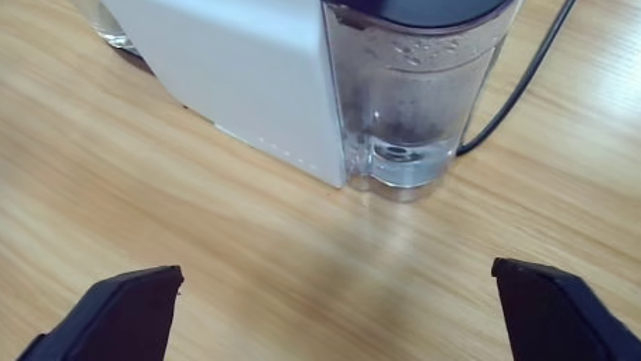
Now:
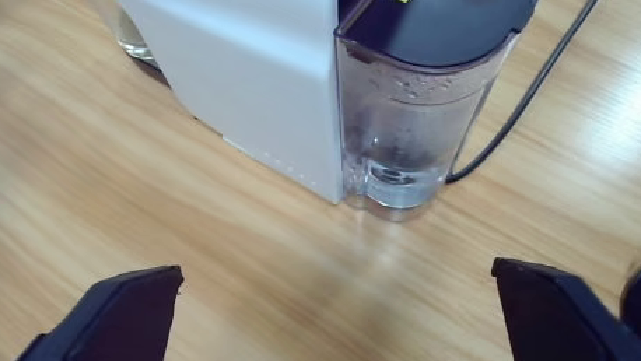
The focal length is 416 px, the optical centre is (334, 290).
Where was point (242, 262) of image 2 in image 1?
[246, 256]
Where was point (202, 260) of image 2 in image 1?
[202, 257]
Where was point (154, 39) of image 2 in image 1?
[133, 26]
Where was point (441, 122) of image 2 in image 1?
[448, 90]
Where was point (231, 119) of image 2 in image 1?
[221, 105]
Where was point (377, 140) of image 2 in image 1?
[378, 115]
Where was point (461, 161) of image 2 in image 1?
[471, 130]
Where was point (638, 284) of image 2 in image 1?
out of view
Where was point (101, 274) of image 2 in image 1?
[100, 277]
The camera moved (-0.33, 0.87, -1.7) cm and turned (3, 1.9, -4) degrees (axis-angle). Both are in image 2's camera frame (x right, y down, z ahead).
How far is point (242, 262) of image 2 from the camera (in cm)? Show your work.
Same point in image 1: (246, 256)
Lens distortion: small
Without the rotation = (246, 256) rotated by (-3, -1.9, 4) degrees = (234, 271)
Parallax in y = 271 − 262 = 9 px, too small to triangulate
Depth ≈ 34.2 cm
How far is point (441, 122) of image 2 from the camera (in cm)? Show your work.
Same point in image 1: (448, 90)
Lens distortion: small
Without the rotation = (448, 90) rotated by (-3, -1.9, 4) degrees = (443, 125)
Parallax in y = 125 − 122 = 3 px, too small to triangulate
Depth ≈ 22.1 cm
